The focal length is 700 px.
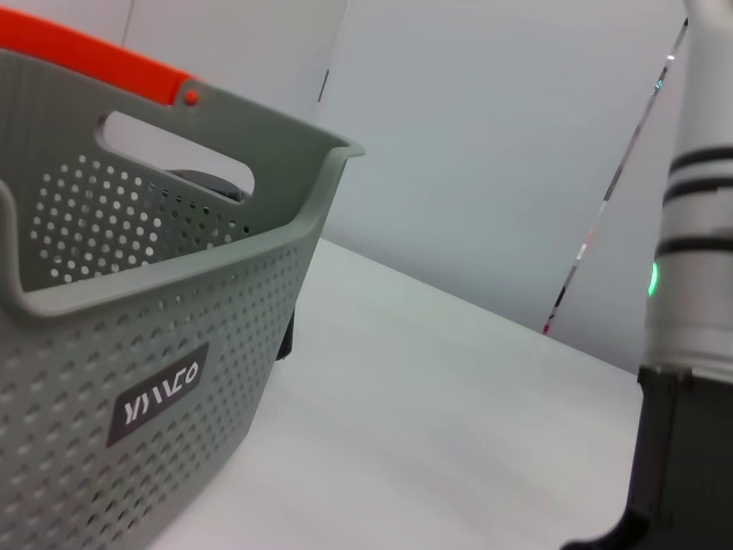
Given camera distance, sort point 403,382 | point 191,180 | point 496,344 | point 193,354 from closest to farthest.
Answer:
1. point 193,354
2. point 191,180
3. point 403,382
4. point 496,344

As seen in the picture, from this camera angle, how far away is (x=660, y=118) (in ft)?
2.679

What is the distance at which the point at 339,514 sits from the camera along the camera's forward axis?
1.292ft

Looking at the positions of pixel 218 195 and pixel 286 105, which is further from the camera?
pixel 286 105

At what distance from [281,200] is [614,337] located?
589mm

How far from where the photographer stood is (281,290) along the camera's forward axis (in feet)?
1.159

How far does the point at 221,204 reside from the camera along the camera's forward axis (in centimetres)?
43.9

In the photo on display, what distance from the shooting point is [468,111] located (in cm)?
88.4

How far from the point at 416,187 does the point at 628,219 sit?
10.28 inches

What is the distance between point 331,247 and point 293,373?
0.379 metres

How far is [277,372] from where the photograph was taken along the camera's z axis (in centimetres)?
52.3

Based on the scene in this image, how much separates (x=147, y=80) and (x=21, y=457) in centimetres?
29.9

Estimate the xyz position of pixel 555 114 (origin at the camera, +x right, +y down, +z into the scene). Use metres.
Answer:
(0.225, -0.193, 0.853)

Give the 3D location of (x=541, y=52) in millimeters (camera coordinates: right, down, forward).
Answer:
(207, -263, 845)

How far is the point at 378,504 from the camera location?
41.4 centimetres

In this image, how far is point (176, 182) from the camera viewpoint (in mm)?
447

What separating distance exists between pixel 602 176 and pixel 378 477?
54.9 centimetres

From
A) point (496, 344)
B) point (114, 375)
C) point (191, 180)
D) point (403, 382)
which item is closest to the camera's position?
point (114, 375)

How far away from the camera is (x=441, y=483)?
18.12 inches

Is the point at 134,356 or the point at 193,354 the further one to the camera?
the point at 193,354

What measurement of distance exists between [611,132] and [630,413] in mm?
333

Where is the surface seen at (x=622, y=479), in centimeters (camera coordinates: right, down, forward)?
(20.0, 16.1, 55.9)

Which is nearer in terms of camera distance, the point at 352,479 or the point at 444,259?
the point at 352,479
